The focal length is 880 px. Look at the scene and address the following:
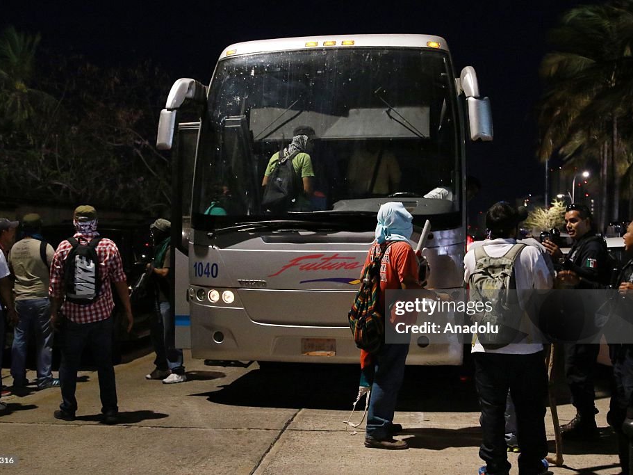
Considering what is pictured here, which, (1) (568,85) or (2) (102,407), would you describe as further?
(1) (568,85)

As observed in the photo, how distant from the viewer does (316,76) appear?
320 inches

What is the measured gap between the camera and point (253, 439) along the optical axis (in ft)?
22.5

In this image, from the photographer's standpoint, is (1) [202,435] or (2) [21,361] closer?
(1) [202,435]

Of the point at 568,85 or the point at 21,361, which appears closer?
the point at 21,361

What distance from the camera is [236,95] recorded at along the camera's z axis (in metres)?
8.21

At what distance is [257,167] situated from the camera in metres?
7.99

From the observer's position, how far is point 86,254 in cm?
741

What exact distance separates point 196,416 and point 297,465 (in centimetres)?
196

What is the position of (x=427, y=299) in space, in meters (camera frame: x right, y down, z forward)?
(0.86, 0.48, 6.74)

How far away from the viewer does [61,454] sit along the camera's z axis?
6.40 m

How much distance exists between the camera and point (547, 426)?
728 centimetres

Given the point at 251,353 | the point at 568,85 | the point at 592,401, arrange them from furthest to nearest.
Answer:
the point at 568,85, the point at 251,353, the point at 592,401

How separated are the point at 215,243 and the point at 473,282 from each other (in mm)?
3226

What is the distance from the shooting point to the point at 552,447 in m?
6.56

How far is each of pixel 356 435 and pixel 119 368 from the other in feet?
15.3

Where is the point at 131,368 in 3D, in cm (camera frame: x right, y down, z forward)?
(-227, 161, 1076)

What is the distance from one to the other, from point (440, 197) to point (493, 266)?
8.15 feet

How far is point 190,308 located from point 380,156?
2.29 metres

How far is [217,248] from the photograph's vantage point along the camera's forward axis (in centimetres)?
798

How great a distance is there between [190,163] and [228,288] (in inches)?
65.2

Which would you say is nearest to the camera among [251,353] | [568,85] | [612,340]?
[612,340]

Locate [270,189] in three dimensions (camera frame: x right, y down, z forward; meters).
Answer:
(-0.41, -0.43, 7.91)
